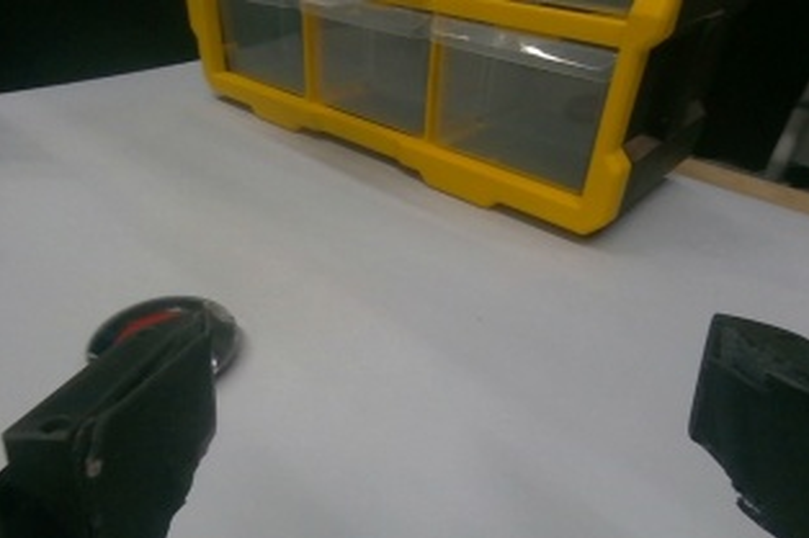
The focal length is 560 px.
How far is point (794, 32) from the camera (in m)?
1.215
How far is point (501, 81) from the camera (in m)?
0.329
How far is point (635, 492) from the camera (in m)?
0.198
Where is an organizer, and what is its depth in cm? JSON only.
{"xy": [524, 96], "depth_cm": 32.4}
